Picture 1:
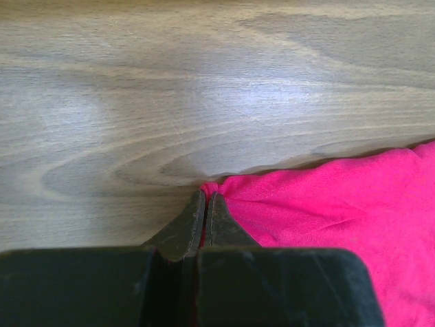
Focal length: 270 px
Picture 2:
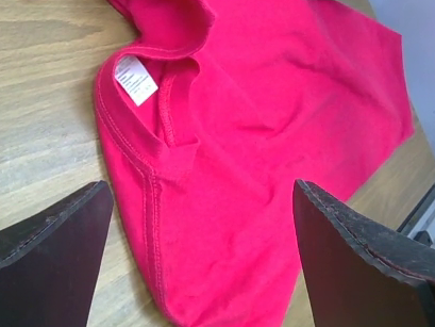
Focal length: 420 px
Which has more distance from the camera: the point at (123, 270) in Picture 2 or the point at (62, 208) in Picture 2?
The point at (123, 270) in Picture 2.
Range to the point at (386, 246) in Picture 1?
20.5 cm.
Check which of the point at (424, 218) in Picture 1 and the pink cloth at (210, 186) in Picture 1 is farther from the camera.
The point at (424, 218) in Picture 1.
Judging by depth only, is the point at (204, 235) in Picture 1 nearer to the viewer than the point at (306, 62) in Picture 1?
Yes.
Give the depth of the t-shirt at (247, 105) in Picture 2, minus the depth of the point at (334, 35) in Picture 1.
22.8 cm.
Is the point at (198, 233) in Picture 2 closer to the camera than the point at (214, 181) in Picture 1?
No.
